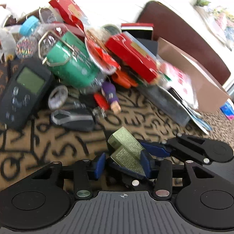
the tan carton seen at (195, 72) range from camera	30.5cm.
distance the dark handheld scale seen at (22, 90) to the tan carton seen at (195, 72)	37.6cm.
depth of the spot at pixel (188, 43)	47.4cm.
